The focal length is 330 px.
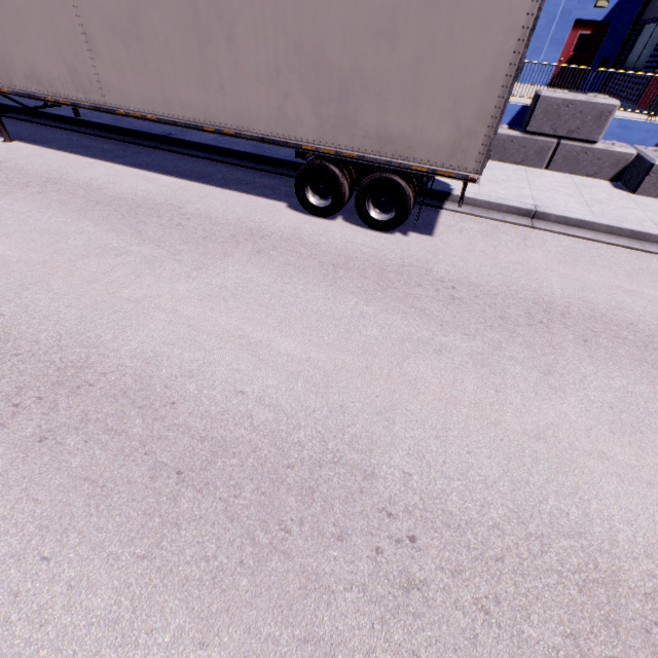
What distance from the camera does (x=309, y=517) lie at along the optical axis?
102 inches

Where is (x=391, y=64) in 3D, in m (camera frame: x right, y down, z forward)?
(0.91, -3.88, 4.82)

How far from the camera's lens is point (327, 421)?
10.7 feet

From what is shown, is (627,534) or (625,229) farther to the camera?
(625,229)

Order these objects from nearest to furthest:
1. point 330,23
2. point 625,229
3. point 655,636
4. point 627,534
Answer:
point 655,636
point 627,534
point 330,23
point 625,229

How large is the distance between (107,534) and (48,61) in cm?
922

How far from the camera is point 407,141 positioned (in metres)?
5.34

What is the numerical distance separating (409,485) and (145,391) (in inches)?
107

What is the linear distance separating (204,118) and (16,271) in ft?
13.7

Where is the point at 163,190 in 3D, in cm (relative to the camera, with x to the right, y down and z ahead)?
(-362, -303, 721)

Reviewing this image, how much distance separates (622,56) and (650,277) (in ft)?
53.2

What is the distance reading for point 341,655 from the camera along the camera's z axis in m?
2.03

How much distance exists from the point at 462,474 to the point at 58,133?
13.6 m

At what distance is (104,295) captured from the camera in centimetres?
441

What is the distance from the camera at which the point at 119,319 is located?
13.4 feet

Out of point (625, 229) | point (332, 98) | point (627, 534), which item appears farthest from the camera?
point (625, 229)

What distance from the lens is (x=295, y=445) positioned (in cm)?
303

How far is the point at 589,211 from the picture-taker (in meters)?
7.54

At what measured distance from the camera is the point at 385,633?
2121mm

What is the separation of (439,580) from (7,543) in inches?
121

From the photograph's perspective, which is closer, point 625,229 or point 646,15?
point 625,229

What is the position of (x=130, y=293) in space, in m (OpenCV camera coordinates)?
(-2.71, -0.48, 4.49)

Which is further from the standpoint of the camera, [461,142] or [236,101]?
[236,101]
